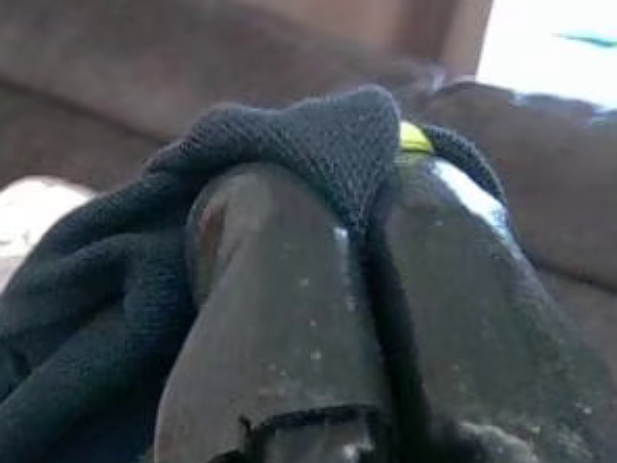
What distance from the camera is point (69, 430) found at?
0.113 metres

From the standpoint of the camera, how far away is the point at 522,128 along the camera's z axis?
39.80 inches

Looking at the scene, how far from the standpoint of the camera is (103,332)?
113mm

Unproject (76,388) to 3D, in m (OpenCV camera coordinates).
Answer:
(-0.031, 0.021, 0.111)

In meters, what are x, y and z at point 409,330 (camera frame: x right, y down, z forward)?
(0.008, 0.008, 0.065)

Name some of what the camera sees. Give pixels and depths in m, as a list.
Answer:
- garment (40, 449): 0.114 m

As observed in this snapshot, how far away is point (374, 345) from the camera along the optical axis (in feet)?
0.213

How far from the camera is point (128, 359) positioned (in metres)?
0.107

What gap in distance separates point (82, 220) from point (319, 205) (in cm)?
5.3

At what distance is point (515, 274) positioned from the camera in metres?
0.072

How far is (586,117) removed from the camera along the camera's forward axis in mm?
1002

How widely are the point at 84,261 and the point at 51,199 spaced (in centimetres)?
86.2

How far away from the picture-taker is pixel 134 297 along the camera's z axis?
0.108 metres
